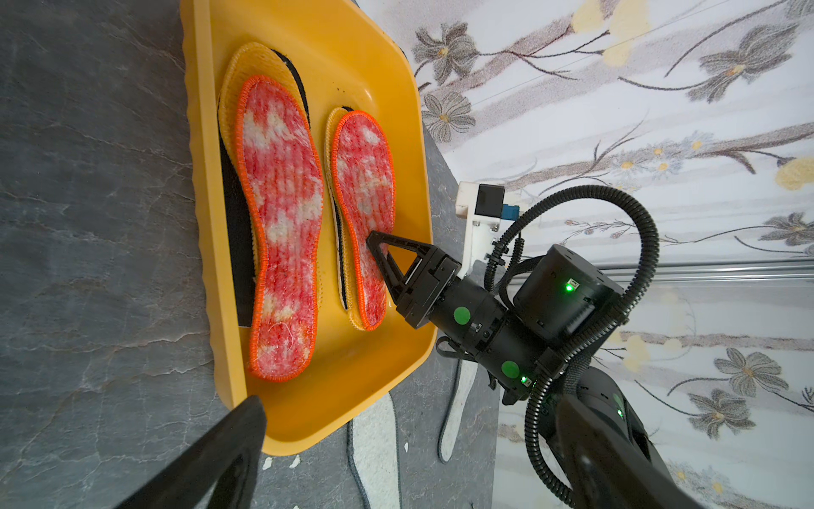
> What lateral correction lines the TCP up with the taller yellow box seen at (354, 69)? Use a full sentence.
Lining my fingers up with the taller yellow box seen at (354, 69) takes a sideways move of 0.070 m to the left.
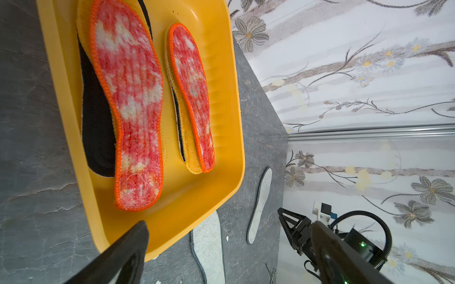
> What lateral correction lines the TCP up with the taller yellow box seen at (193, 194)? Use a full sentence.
Lining my fingers up with the taller yellow box seen at (193, 194) takes a sideways move of 0.065 m to the left.
